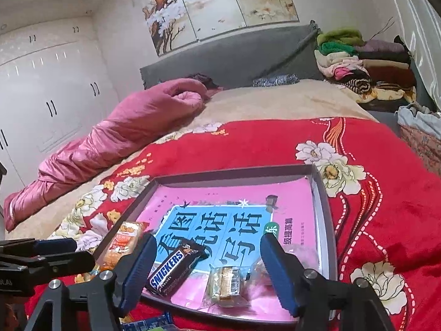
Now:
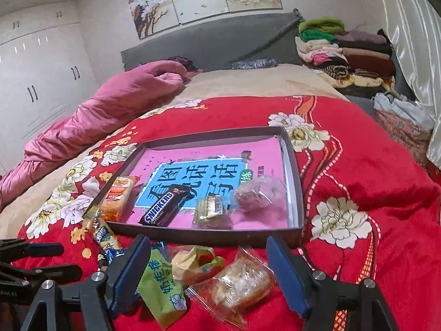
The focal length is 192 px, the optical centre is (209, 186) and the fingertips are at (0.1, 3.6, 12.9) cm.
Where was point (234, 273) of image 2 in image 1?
out of view
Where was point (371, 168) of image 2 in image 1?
[416, 221]
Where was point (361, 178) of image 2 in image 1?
[403, 235]
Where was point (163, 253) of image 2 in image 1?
[169, 329]
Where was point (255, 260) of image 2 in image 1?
out of view
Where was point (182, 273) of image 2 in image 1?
out of view
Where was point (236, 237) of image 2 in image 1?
[252, 325]
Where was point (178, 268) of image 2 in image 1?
out of view
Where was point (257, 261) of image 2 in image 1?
out of view
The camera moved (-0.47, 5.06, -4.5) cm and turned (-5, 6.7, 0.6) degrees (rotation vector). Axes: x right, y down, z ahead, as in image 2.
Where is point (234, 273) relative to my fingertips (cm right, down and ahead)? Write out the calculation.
In image 1: out of view, so can't triangulate
Depth: about 14.7 cm
Right of the camera: about 2.0 cm
Down from the camera: about 7.3 cm
From the fingertips = (right, down, depth) - fingertips = (2.0, 7.3, 14.7) - (0.1, 3.6, 12.9) = (1.9, 3.7, 1.8) cm
If I closed now, would that point be between the fingertips? no
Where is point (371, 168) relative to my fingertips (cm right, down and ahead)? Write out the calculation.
In image 1: (416, 221)
Lens distortion: too large to triangulate
Depth: about 20.3 cm
Right of the camera: about 23.6 cm
Down from the camera: about -2.6 cm
From the fingertips = (right, down, depth) - fingertips = (23.6, -2.6, 20.3) - (0.1, 3.6, 12.9) = (23.5, -6.2, 7.4) cm
If I closed now, would that point be between the fingertips? no
